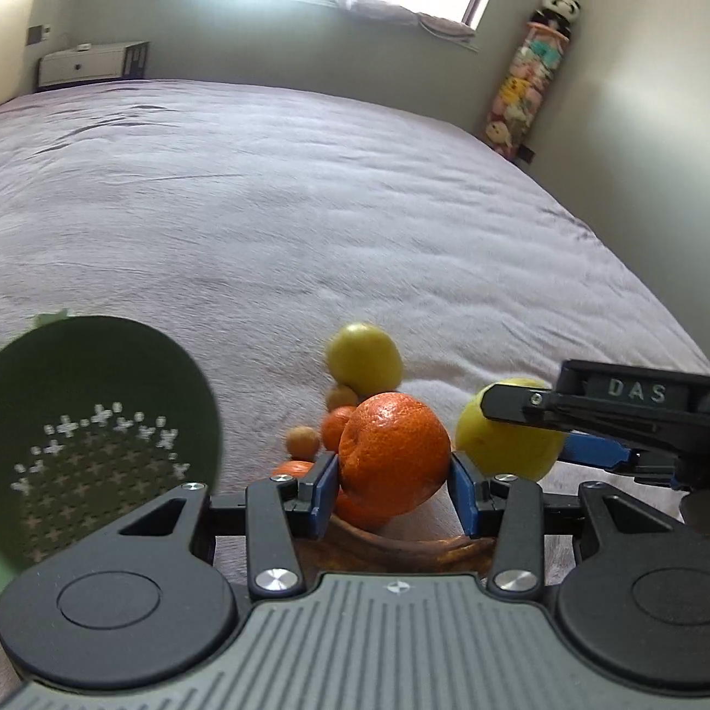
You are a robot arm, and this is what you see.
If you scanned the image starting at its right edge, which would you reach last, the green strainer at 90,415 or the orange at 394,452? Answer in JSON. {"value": "the green strainer"}
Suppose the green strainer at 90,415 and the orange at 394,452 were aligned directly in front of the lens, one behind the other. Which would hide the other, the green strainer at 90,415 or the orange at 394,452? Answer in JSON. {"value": "the orange"}
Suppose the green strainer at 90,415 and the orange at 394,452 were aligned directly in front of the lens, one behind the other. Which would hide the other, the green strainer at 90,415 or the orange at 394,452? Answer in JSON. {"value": "the orange"}
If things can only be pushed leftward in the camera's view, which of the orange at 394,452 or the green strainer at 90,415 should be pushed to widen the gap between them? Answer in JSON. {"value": "the green strainer"}
